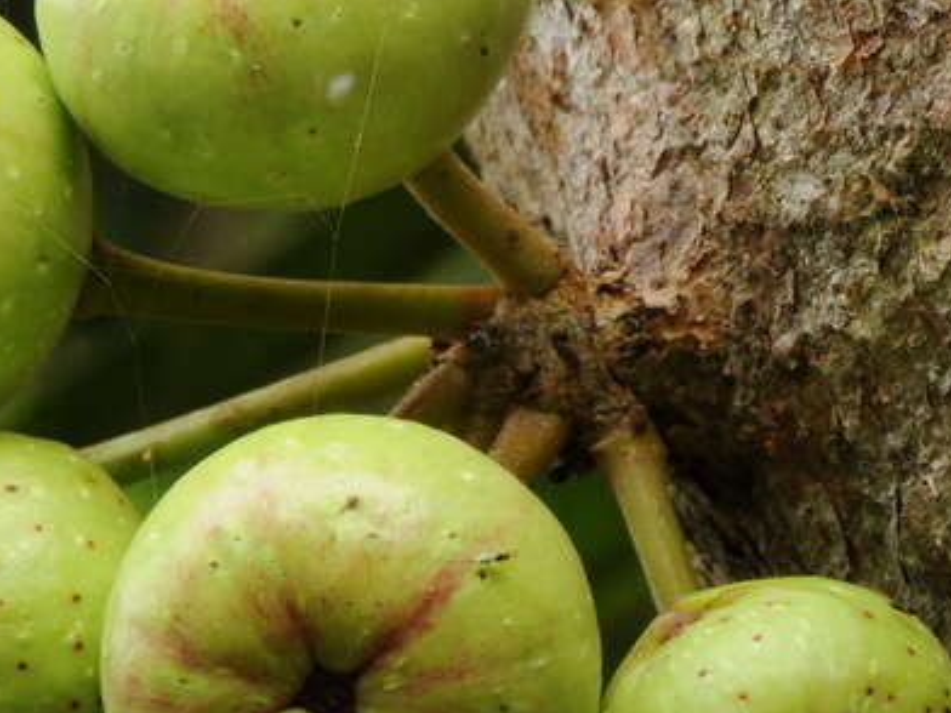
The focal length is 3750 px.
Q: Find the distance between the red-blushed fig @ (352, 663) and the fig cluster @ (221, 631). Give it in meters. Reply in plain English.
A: The distance from the red-blushed fig @ (352, 663) to the fig cluster @ (221, 631) is 0.008 meters.
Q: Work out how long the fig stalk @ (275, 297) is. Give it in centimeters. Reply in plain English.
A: A ruler laid along the fig stalk @ (275, 297) would read about 2.7 centimeters.
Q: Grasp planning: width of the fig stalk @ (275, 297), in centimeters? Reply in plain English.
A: The span of the fig stalk @ (275, 297) from edge to edge is 0.3 centimeters.
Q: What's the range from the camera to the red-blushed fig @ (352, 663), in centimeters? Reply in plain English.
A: The red-blushed fig @ (352, 663) lies at roughly 22.0 centimeters from the camera.
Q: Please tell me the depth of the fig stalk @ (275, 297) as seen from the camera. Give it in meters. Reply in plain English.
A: The fig stalk @ (275, 297) sits 0.247 meters from the camera.
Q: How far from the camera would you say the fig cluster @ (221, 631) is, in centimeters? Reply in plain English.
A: Seen from the camera, the fig cluster @ (221, 631) lies at a depth of 21.7 centimeters.
